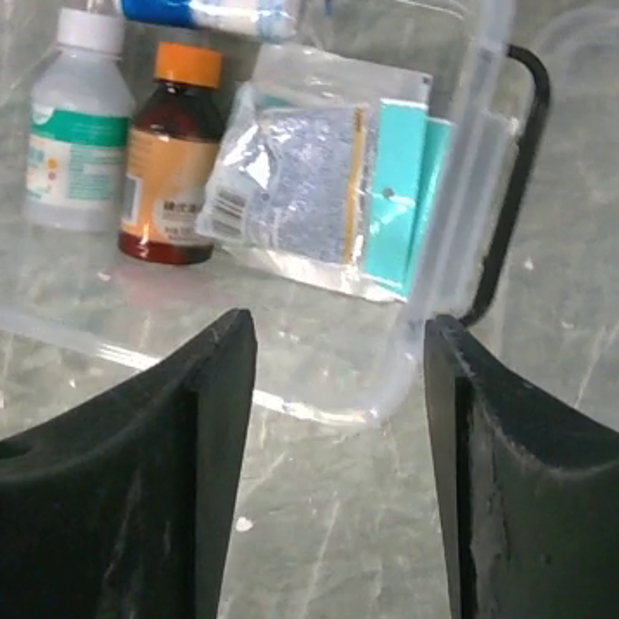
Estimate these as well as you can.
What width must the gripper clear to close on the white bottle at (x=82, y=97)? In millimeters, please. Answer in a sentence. The real width of the white bottle at (x=82, y=97) is roughly 41 millimeters.
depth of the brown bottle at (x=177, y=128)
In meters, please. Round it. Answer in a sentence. Looking through the camera, the brown bottle at (x=177, y=128) is about 0.30 meters away.
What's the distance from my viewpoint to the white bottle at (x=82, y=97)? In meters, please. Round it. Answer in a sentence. Measured from the camera, the white bottle at (x=82, y=97) is 0.30 meters away.
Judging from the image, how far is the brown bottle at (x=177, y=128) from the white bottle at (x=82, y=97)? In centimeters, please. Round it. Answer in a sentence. The 3D distance between the brown bottle at (x=177, y=128) and the white bottle at (x=82, y=97) comes to 5 centimeters.
